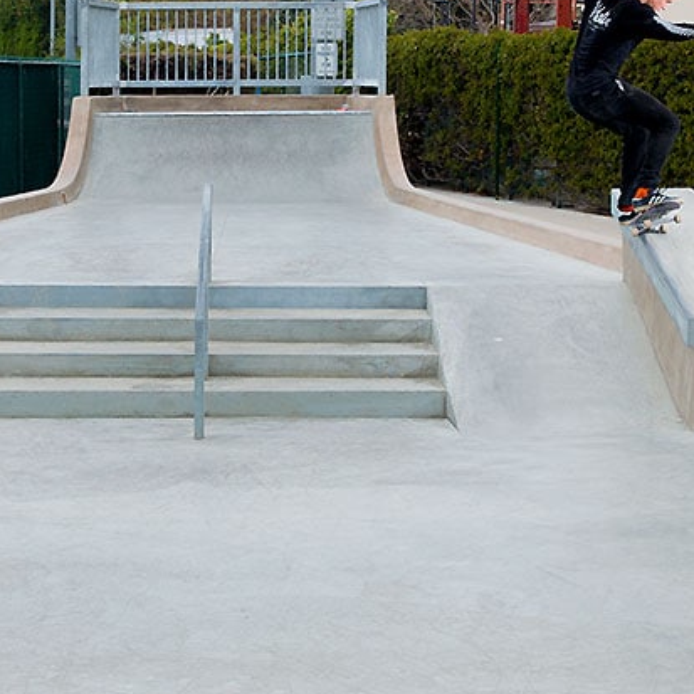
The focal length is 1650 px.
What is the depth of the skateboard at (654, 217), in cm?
975.8
